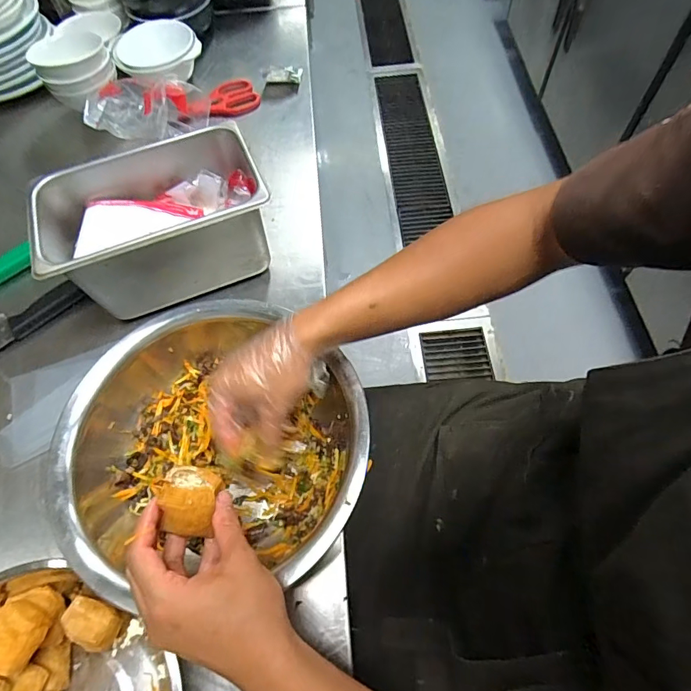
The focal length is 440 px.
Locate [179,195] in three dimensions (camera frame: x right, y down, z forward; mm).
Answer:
(-221, -199, 588)

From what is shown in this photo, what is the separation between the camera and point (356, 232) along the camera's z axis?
66.07 inches

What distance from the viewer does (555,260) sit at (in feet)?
1.287

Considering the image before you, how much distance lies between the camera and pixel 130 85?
2.432 feet

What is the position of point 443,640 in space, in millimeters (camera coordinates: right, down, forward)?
(93, 280, 423)

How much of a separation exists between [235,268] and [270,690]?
447 millimetres

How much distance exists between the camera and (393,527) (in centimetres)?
50.1

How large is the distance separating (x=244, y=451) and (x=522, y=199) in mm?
330

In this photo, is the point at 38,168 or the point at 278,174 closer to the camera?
the point at 278,174

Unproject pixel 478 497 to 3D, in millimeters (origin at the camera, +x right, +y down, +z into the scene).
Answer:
(137, 156, 456)

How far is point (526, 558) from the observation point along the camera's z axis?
0.375m

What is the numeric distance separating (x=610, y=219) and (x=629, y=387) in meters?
0.119

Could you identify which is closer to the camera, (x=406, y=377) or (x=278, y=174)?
(x=278, y=174)

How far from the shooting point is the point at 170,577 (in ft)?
0.991

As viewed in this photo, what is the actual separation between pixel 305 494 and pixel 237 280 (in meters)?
0.300

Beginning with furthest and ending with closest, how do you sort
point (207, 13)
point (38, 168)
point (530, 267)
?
point (207, 13)
point (38, 168)
point (530, 267)

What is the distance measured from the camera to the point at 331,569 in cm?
45.1

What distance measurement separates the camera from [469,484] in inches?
18.37

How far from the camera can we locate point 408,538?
48.7 centimetres

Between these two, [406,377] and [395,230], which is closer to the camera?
[406,377]

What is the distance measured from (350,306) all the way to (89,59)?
70.9 cm

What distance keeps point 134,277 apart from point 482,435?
0.443 m

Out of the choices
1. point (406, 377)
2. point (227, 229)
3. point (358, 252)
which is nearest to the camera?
point (227, 229)
